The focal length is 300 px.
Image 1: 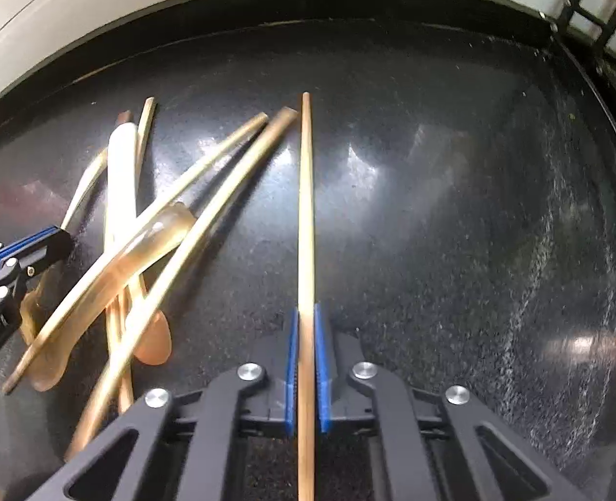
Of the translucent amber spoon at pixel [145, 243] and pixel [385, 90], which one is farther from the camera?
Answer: Pixel [385, 90], by depth.
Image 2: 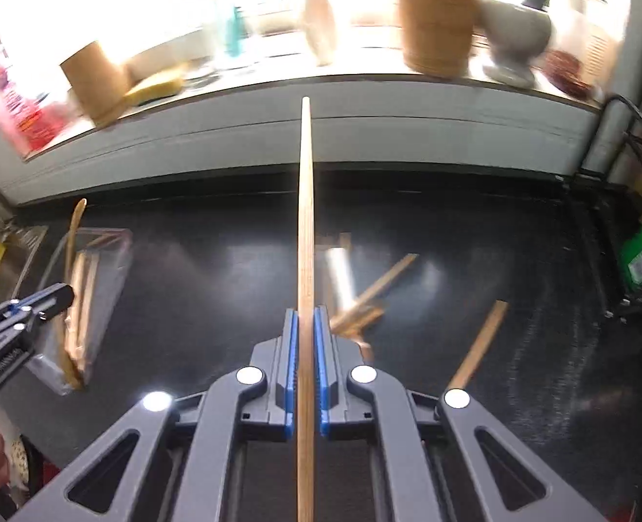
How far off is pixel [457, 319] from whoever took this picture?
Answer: About 12.1 inches.
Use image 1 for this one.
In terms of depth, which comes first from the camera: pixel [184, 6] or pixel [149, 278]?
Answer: Pixel [149, 278], I think.
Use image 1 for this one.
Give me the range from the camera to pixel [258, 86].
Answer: The depth is 6.7 inches.
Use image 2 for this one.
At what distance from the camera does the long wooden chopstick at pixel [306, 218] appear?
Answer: Roughly 5.4 inches.
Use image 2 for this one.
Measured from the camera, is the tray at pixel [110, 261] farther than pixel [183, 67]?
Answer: Yes.
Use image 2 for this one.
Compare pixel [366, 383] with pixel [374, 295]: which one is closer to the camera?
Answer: Pixel [366, 383] sits closer.
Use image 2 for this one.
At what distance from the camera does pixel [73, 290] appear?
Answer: Maybe 6.6 inches.
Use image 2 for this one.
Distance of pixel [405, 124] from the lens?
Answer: Maybe 13.2 inches.
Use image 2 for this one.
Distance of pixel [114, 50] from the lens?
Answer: It's about 11.3 inches away.
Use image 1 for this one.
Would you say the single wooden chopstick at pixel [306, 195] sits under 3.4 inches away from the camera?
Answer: No.
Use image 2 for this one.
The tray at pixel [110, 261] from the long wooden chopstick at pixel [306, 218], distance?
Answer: The distance is about 17.6 inches.
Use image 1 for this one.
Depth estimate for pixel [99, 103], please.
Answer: The camera is 7.1 inches from pixel [99, 103].
